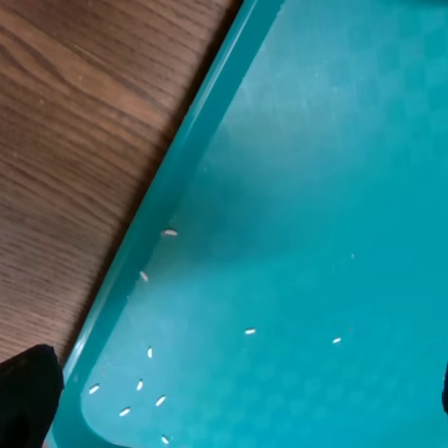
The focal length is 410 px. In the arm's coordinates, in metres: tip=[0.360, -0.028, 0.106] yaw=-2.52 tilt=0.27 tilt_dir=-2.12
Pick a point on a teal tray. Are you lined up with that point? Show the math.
Teal tray: at (397, 157)
Going straight down, the gripper lands at: (194, 218)
Offset right in the picture ≈ 0.105 m
Offset up in the picture ≈ 0.025 m
Picture right, in the arm's axes = (cos(yaw), sin(yaw)) = (cos(-2.52), sin(-2.52)) = (-0.813, -0.582)
Picture up, in the arm's axes = (-sin(yaw), cos(yaw)) = (0.582, -0.813)
Move = offset right × picture right + offset up × picture up = 0.105 × (-0.813, -0.582) + 0.025 × (0.582, -0.813) = (-0.071, -0.081) m
Target = tip + move = (0.360, -0.028) + (-0.071, -0.081) = (0.289, -0.109) m
Distance to move = √((-0.071)² + (-0.081)²) = 0.108 m
Lined up (within 0.02 m)? 0.108 ≥ 0.02, so no
